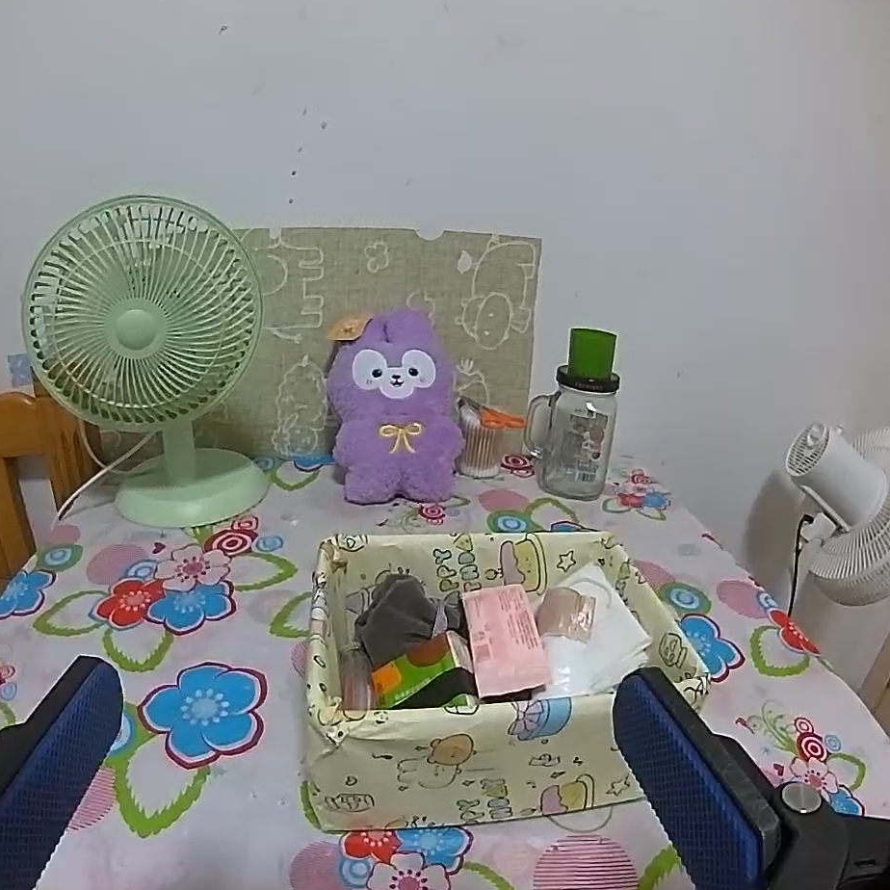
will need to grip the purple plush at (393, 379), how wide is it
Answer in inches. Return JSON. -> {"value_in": 5.0}
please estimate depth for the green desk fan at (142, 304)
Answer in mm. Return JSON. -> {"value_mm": 439}
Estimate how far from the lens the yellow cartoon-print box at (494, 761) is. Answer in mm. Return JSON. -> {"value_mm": 248}
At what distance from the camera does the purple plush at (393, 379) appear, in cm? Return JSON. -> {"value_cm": 62.0}
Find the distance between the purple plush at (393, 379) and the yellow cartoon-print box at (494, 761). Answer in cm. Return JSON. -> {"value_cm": 44.6}
